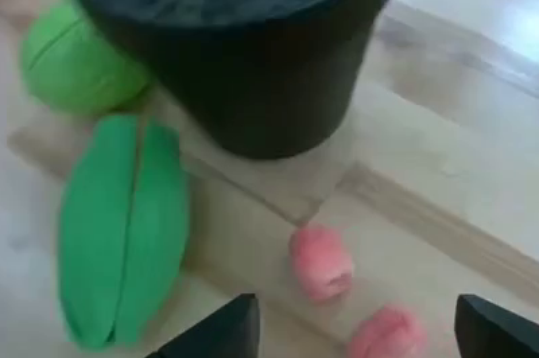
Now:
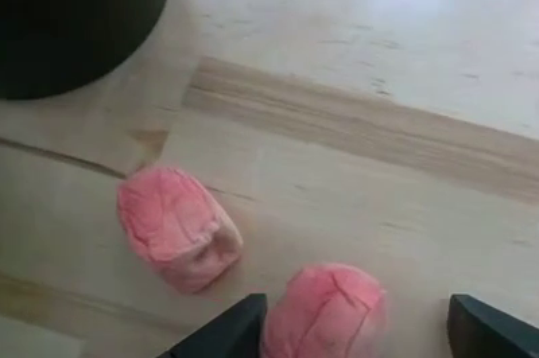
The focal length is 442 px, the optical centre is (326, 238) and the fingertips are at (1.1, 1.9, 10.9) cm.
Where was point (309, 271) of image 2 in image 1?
[388, 308]
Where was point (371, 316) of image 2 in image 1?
[421, 343]
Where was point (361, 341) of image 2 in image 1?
[412, 355]
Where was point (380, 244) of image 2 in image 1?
[436, 306]
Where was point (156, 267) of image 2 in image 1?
[303, 283]
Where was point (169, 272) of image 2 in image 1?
[309, 288]
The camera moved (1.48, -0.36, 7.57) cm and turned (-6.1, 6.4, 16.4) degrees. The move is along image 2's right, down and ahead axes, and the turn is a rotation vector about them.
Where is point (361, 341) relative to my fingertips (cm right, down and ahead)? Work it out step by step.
In image 1: (412, 355)
Lens distortion: small
With the camera's turn undone = (412, 355) rotated by (6.1, -6.4, -16.4) degrees = (383, 284)
Disparity in y = 284 - 341 = -57 px
Pixels from centre = 284 - 238 = 46 px
Depth = (focal length · move down - pixels from centre · move ahead) / disparity = (442 · (-0.36) - 46 · 7.57) / (-57) = (-159.12 - 348.22) / (-57) = -507.34 / (-57) = 8.9 cm
Right of the camera = (x - centre x) · depth / focal length = (361 - 326) · 8.9 / 442 = 0.7 cm
Down from the camera = (y - centre y) · depth / focal length = (341 - 238) · 8.9 / 442 = 2.1 cm
Offset = (right, down, depth) - fingertips = (0.7, 2.1, 8.9) - (1.1, 1.9, 10.9) = (-0.4, 0.2, -2.0) cm
Between the fingers? yes
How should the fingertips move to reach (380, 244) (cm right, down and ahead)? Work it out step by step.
In image 1: (436, 306)
Lens distortion: small
With the camera's turn undone = (436, 306) rotated by (6.1, -6.4, -16.4) degrees = (392, 232)
Disparity in x = 392 - 380 = 12 px
Pixels from centre = 392 - 326 = 66 px
Depth = (focal length · move right - pixels from centre · move ahead) / disparity = (442 · 1.48 - 66 · 7.57) / 12 = (654.16 - 499.62) / 12 = 154.54 / 12 = 12.9 cm
Right of the camera = (x - centre x) · depth / focal length = (380 - 326) · 12.9 / 442 = 1.6 cm
Down from the camera = (y - centre y) · depth / focal length = (244 - 238) · 12.9 / 442 = 0.2 cm
Offset = (right, down, depth) - fingertips = (1.6, 0.2, 12.9) - (1.1, 1.9, 10.9) = (0.5, -1.7, 2.0) cm
Between the fingers? no
